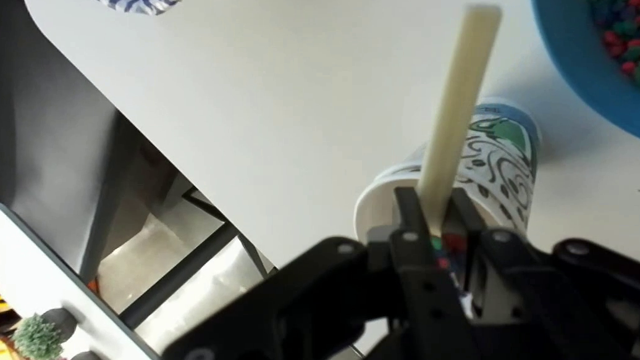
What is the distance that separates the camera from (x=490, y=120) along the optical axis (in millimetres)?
264

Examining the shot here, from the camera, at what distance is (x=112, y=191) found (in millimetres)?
1350

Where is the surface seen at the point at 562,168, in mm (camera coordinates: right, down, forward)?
(162, -7, 294)

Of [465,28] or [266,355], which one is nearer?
[266,355]

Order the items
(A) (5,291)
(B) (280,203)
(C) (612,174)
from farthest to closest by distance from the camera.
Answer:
1. (A) (5,291)
2. (B) (280,203)
3. (C) (612,174)

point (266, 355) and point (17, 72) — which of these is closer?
point (266, 355)

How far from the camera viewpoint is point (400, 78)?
32.5 cm

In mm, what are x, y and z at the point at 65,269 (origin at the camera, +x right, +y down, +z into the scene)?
(-564, 199, 1047)

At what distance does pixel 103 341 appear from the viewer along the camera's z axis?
1.176 metres

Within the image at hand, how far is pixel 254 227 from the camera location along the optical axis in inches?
21.27

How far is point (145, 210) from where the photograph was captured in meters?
2.009

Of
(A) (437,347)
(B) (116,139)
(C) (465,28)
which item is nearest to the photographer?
(A) (437,347)

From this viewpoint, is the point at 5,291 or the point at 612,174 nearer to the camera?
the point at 612,174

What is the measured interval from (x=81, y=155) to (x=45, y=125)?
0.406 ft

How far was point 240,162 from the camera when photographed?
48.6cm

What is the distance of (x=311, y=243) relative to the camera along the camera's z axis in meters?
0.496

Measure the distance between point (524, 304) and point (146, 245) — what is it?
269.1 cm

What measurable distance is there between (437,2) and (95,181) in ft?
4.034

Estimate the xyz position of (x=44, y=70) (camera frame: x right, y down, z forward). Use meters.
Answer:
(-0.649, -0.260, 1.106)

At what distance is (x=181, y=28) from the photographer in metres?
0.422

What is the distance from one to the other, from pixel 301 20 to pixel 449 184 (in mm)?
235

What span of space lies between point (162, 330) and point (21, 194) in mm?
1800

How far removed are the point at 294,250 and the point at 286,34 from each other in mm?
254
